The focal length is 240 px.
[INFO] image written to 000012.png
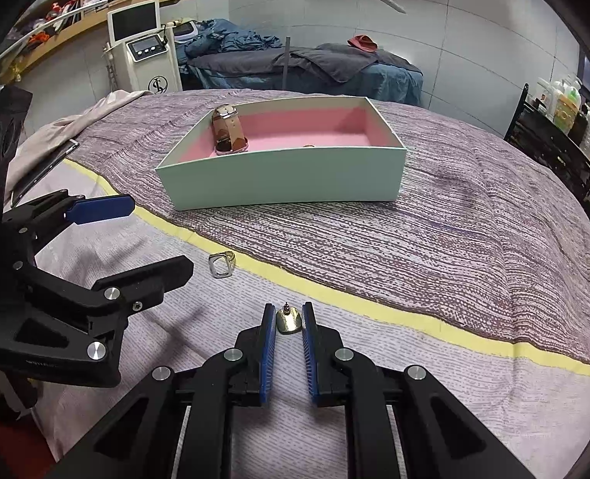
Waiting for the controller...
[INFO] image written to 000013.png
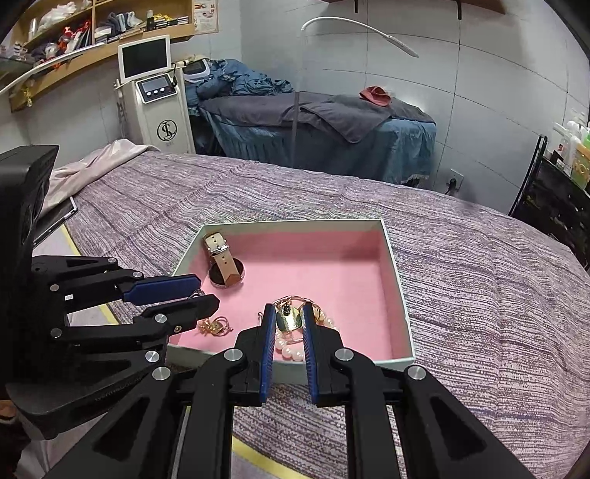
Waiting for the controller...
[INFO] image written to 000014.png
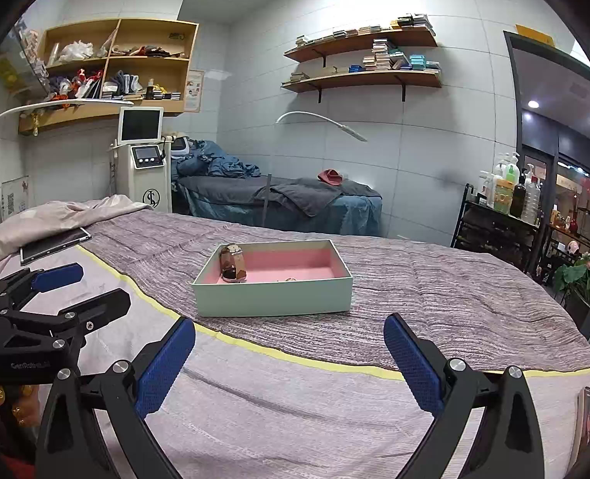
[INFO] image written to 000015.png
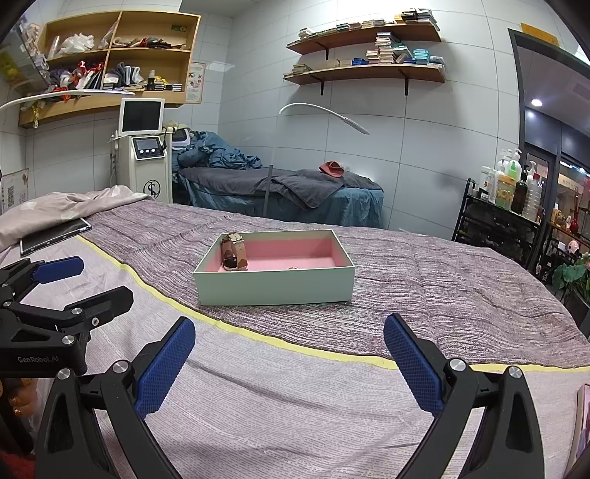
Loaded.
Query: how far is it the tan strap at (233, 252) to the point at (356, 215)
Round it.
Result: approx 83 cm
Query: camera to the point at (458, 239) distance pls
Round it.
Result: It's roughly 77 cm from the lens.
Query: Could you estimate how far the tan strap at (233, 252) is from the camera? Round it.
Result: Depth: 37 cm.
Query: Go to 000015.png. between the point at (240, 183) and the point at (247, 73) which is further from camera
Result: The point at (247, 73) lies farther out.
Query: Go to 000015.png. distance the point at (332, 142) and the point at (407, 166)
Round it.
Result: About 61 cm, straight-line.
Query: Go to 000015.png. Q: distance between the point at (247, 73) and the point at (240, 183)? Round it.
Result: roughly 177 cm
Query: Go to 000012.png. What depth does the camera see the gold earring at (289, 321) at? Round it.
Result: It's roughly 12 cm from the lens.
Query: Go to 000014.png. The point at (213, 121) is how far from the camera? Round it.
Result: Looks like 264 cm.
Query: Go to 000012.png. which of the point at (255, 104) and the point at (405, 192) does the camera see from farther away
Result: The more distant is the point at (255, 104).
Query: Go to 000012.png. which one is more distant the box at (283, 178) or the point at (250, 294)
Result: the box at (283, 178)
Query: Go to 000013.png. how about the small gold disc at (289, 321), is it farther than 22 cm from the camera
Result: no
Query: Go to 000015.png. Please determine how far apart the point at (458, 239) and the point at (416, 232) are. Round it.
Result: My estimate is 59 cm.
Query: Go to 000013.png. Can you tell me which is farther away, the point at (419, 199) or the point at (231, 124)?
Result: The point at (231, 124) is deeper.
